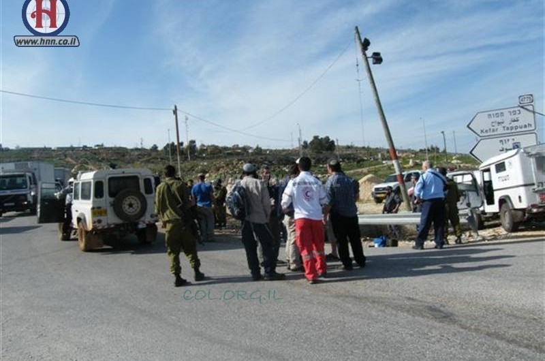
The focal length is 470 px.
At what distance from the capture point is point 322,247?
7.08 meters

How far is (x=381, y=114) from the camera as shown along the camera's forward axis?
1877cm

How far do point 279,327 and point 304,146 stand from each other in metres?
72.2

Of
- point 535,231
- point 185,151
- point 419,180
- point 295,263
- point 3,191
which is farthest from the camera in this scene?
point 185,151

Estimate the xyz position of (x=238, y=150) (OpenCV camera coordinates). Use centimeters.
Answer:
(-553, -477, 7531)

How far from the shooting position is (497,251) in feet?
28.8

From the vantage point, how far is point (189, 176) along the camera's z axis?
1777 inches

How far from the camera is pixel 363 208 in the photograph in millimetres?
23297

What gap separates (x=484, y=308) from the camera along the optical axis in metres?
5.34

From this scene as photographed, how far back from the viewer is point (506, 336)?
178 inches

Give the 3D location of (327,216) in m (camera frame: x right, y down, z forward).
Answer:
(0.88, 0.58, 7.55)

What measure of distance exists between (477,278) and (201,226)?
822 centimetres

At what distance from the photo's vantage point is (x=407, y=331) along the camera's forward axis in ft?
15.7

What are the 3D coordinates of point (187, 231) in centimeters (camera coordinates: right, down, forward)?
(-138, 84, 763)

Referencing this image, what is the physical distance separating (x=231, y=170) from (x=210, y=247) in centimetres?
3108

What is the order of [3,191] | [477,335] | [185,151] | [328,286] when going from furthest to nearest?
[185,151]
[3,191]
[328,286]
[477,335]

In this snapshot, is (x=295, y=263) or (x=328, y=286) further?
(x=295, y=263)

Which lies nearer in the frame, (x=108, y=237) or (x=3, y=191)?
(x=108, y=237)

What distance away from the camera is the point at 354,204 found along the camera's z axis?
767 centimetres

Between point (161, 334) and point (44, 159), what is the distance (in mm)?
72520

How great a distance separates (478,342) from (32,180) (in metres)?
29.5

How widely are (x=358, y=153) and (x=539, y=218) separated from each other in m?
64.8

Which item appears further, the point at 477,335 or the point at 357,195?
the point at 357,195
